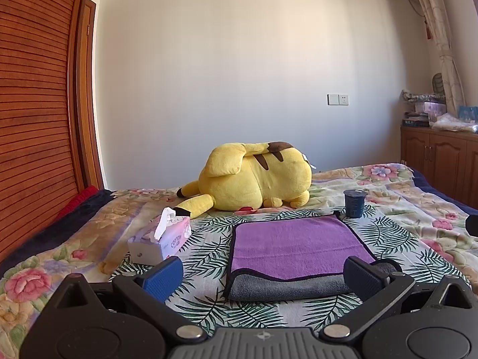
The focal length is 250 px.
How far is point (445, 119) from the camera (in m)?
1.344
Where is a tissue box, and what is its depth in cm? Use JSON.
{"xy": [146, 252], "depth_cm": 46.0}
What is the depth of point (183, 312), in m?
0.340
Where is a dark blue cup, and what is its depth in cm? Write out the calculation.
Position in the image: (354, 197)
Opposite edges: (355, 190), (355, 218)
Span in the image = 218 - 190 = 28 px
Actual span: about 7.8 cm
Depth = focal length * actual span / span in the image = 250 * 7.8 / 28 = 69.6 cm
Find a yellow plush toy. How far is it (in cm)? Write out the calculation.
Position in the image: (267, 174)
Opposite edges: (239, 143), (245, 206)
Span in the image = sqrt((245 - 239)^2 + (206 - 143)^2) = 63 px
Actual span: about 21.3 cm
Depth = focal length * actual span / span in the image = 250 * 21.3 / 63 = 84.5 cm
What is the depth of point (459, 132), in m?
1.169
